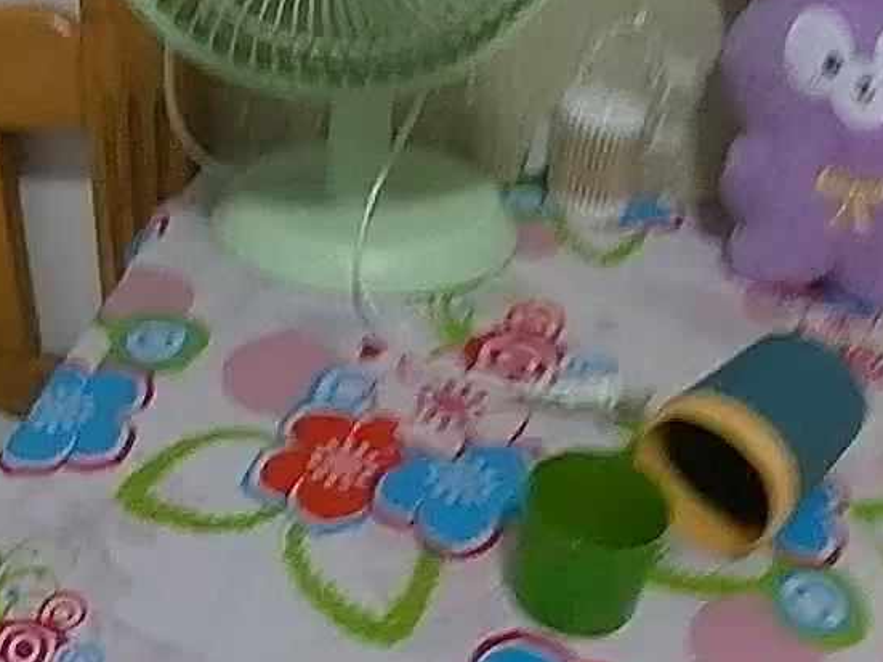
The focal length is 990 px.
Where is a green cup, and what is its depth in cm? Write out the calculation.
Position in the image: (600, 491)
Edge pixels: (557, 630), (613, 454)
Apparent span = √((613 − 557)² + (630 − 454)²) = 185 px
Actual span ≈ 6.6 cm
Distance = focal length × actual span ÷ apparent span = 990 × 6.6 ÷ 185 = 35.3 cm
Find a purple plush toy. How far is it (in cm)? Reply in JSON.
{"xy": [832, 56], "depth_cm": 47.5}
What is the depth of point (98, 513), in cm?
37.2
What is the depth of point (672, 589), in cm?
34.9
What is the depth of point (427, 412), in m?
0.43
